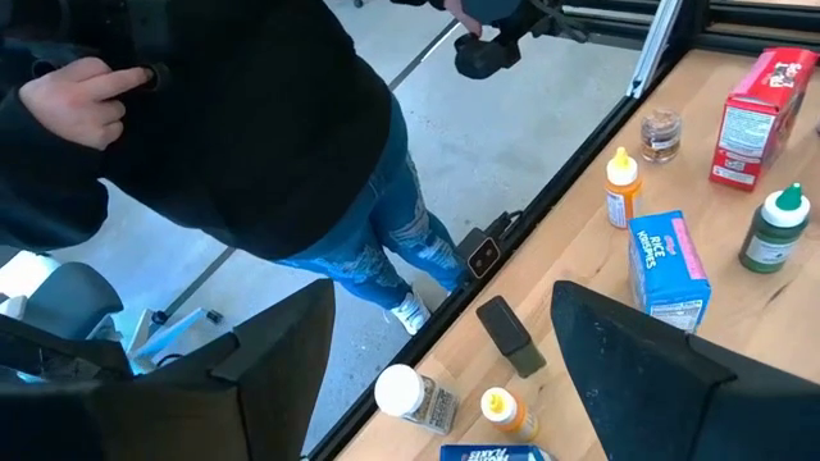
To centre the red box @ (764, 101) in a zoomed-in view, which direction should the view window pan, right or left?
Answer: right
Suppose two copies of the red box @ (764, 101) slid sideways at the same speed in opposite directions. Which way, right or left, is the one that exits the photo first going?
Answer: right
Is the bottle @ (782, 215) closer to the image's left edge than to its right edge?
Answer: no
